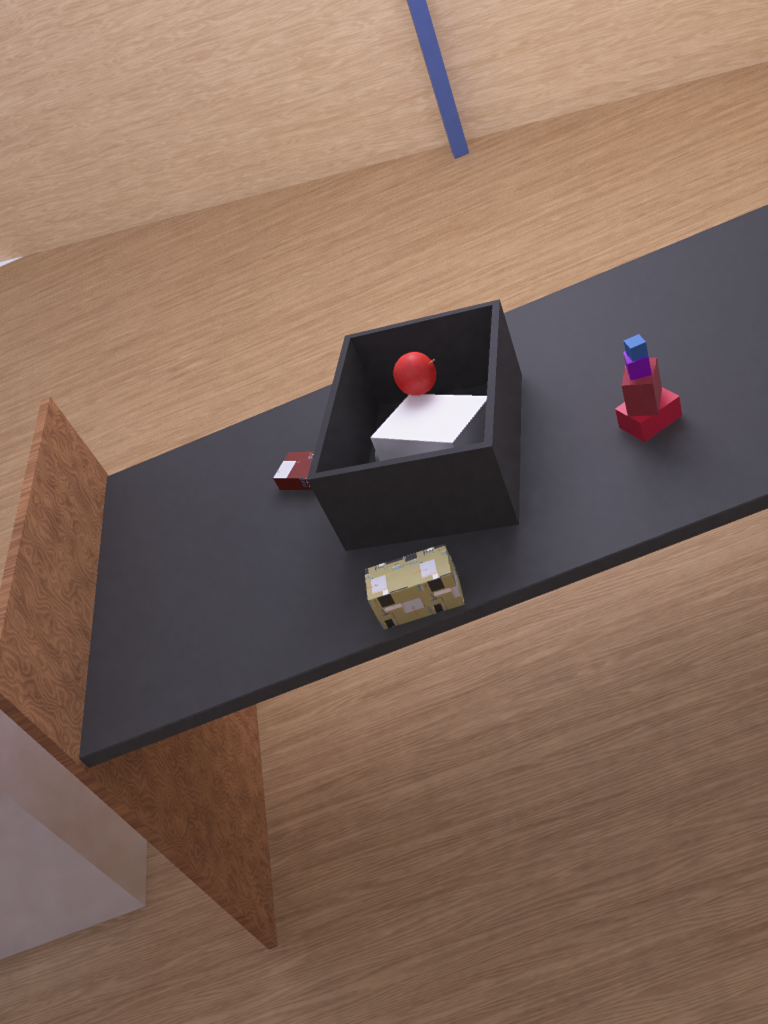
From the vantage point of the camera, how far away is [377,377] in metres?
1.722

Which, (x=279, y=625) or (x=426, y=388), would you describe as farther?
(x=426, y=388)

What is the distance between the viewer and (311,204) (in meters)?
4.635

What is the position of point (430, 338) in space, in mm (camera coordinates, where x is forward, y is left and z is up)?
(1644, -86, 322)

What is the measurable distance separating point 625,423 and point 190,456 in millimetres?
913

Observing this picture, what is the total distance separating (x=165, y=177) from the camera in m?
5.038

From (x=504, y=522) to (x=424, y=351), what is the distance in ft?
1.386

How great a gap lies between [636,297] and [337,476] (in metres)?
0.764

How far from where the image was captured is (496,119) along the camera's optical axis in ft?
14.548

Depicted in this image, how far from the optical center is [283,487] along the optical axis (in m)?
1.683

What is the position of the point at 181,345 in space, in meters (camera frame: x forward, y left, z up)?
(3.989, 0.911, 0.749)

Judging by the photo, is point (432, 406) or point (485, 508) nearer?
point (485, 508)

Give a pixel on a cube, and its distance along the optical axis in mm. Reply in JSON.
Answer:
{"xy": [635, 347], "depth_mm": 1363}

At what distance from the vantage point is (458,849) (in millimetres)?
1873

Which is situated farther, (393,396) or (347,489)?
(393,396)

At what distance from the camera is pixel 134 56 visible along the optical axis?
4570mm

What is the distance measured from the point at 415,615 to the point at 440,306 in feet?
7.670

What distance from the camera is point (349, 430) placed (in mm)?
1582
